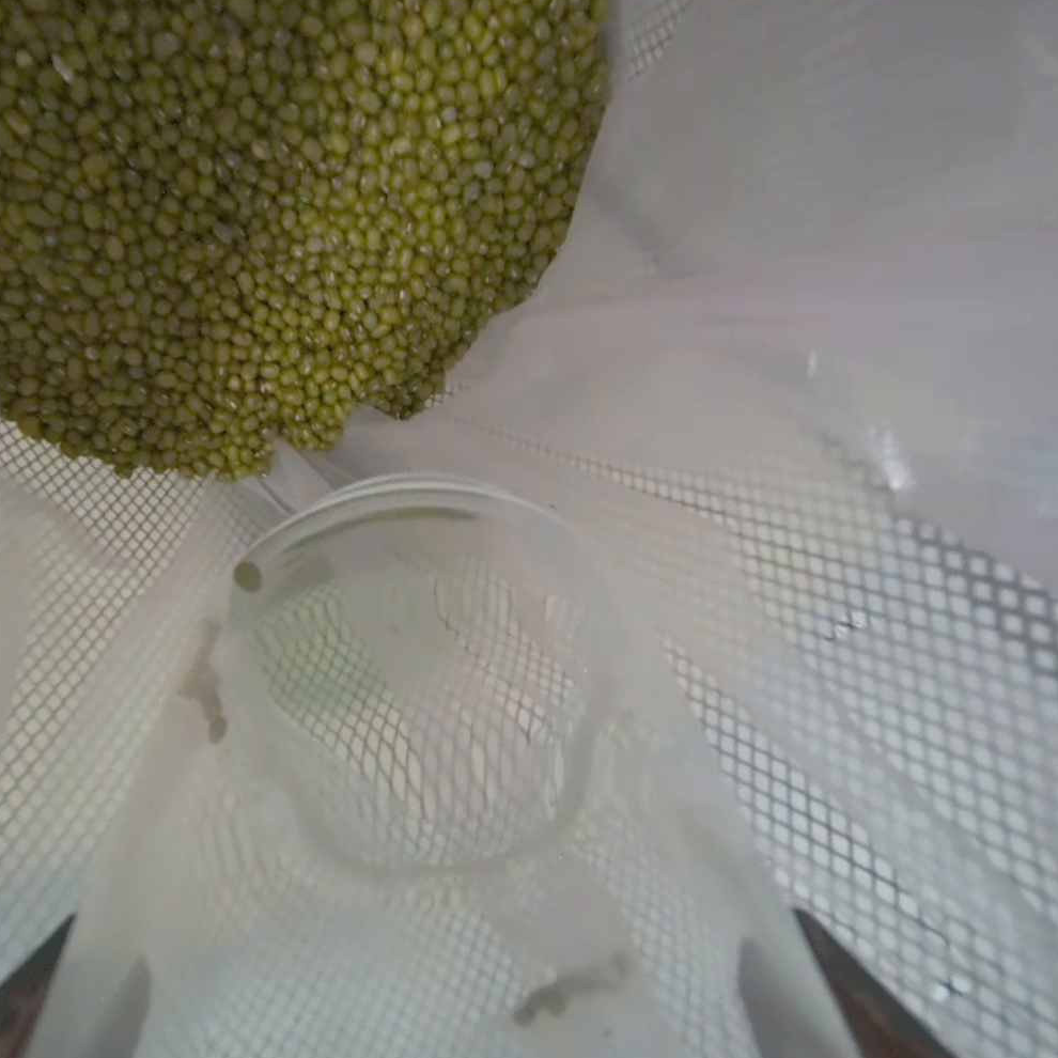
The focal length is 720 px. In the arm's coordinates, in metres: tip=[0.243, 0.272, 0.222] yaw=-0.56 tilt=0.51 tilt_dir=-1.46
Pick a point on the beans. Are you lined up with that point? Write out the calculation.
Beans: at (185, 146)
Spot straight below the gripper: (262, 287)
Error right in the image ≈ -0.010 m
Error up in the image ≈ 0.034 m
Image right, in the arm's axes = (cos(yaw), sin(yaw)) = (cos(-0.56), sin(-0.56)) = (0.847, -0.531)
Image up, in the arm's axes = (-sin(yaw), cos(yaw)) = (0.531, 0.847)
Move = error right × image right + error up × image up = -0.010 × (0.847, -0.531) + 0.034 × (0.531, 0.847) = (0.010, 0.034) m
New position = tip + move = (0.243, 0.272) + (0.010, 0.034) = (0.253, 0.306) m
Distance to move = √(0.010² + 0.034²) = 0.035 m
Lined up (within 0.02 m)? 0.035 ≥ 0.02, so no
